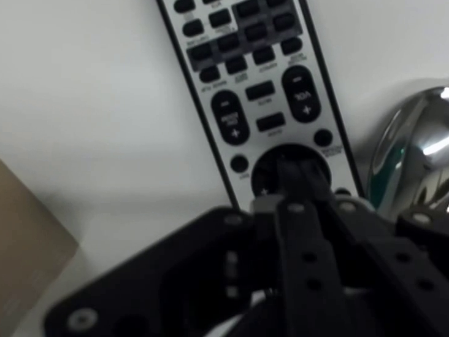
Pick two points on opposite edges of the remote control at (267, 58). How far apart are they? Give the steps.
True size: about 5.0 cm
Edge pixels: (187, 83), (318, 43)
Size in the image = sqrt((318 - 187)^2 + (83 - 43)^2) = 137 px
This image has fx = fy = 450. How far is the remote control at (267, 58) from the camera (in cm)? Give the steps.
Distance = focal length * true size / size in the image = 450 * 5.0 / 137 = 16.4 cm
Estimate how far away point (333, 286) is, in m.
0.088
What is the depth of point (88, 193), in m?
0.204
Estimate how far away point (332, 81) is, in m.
0.184
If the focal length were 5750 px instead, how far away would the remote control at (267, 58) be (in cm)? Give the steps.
Distance = focal length * true size / size in the image = 5750 * 5.0 / 137 = 209.9 cm
